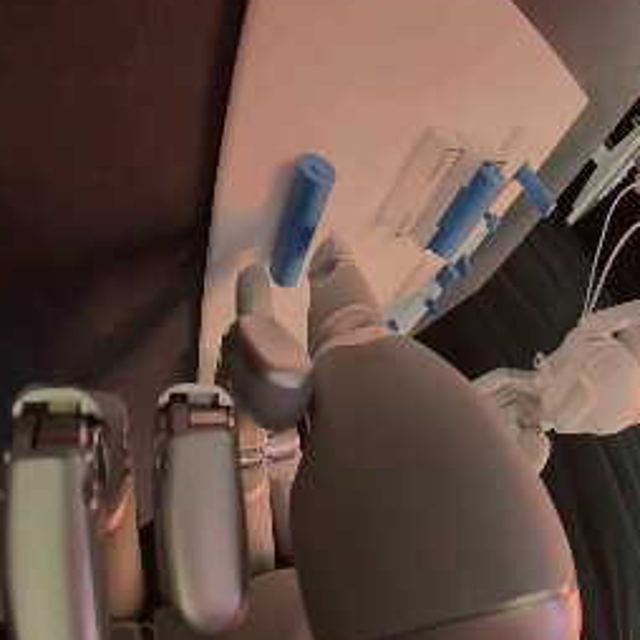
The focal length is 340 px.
Q1. Calculate the distance from the peg at pixel (303,217) to point (389,124). [cm]
A1. Estimated: 5.5 centimeters.

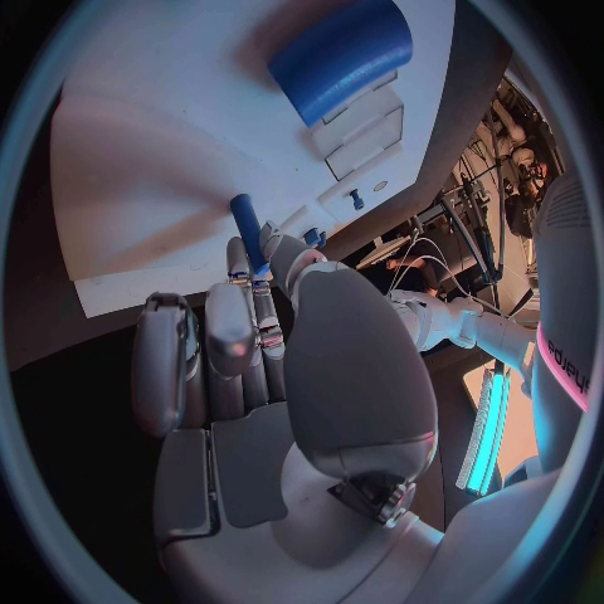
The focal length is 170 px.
Q2. Calculate the distance from point (290,189) to the smooth blue peg at pixel (246,232). [cm]
A2. Estimated: 6.6 centimeters.

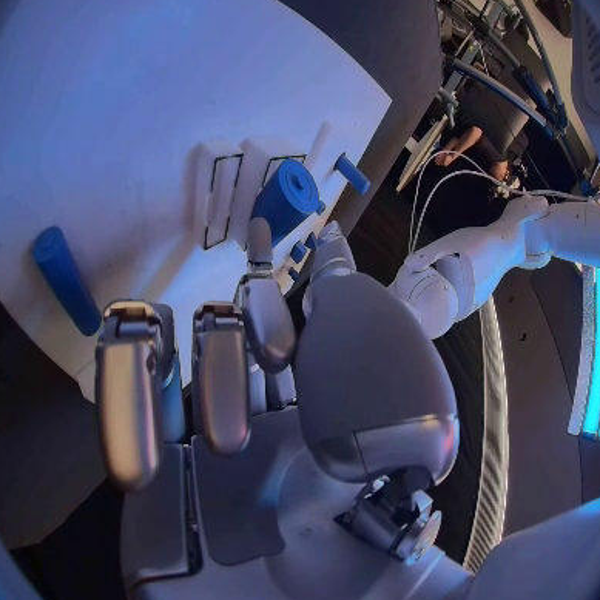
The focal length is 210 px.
Q3. Calculate the distance from point (110,261) to point (318,87). [cm]
A3. Estimated: 16.3 centimeters.

